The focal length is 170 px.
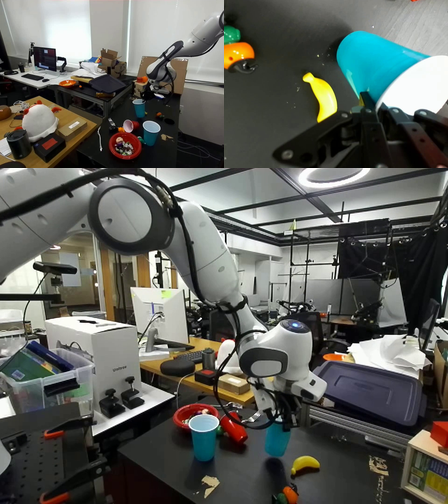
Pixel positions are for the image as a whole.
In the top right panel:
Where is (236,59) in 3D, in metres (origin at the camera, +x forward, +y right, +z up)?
(0.193, -0.111, 0.028)

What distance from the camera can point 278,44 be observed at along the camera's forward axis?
240mm

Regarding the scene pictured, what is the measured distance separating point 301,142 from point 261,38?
18.5 centimetres

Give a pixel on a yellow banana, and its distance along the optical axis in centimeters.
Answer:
[324,99], 27.9 centimeters

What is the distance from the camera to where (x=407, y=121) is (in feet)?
0.35

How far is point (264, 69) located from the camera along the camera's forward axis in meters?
0.25

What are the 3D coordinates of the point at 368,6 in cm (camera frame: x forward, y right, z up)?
(25.3, 4.8, 11.4)

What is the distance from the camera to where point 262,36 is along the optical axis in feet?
0.76

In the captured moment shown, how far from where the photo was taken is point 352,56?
20.2 centimetres

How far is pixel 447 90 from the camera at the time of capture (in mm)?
184

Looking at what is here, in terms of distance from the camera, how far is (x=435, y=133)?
0.11m

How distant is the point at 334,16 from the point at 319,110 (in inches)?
6.37

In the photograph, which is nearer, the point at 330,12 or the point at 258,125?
the point at 330,12

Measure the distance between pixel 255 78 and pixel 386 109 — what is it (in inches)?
7.89

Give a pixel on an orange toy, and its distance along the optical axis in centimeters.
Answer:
(234, 55), 19.1 centimeters

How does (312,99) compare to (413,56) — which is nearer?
(413,56)

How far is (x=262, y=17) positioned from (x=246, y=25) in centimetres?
2.3

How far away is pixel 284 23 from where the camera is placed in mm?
231

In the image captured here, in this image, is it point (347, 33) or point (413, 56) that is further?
point (347, 33)
